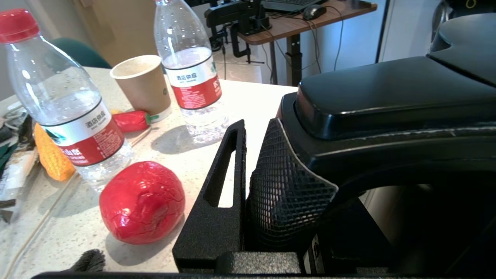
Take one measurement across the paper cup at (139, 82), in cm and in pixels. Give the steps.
Actual span ≈ 11.5 cm
Edges: (132, 58), (151, 123)
Span in pixels = √((151 - 132)² + (123 - 58)²) = 68 px
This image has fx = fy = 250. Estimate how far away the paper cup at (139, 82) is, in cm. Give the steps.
Distance = focal length · actual span / span in pixels = 250 · 11.5 / 68 = 42.3 cm
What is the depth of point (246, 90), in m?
0.48
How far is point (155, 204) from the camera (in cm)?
23.0
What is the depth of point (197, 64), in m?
0.30
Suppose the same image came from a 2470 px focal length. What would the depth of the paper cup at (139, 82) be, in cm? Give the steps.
Distance = focal length · actual span / span in pixels = 2470 · 11.5 / 68 = 417.7 cm
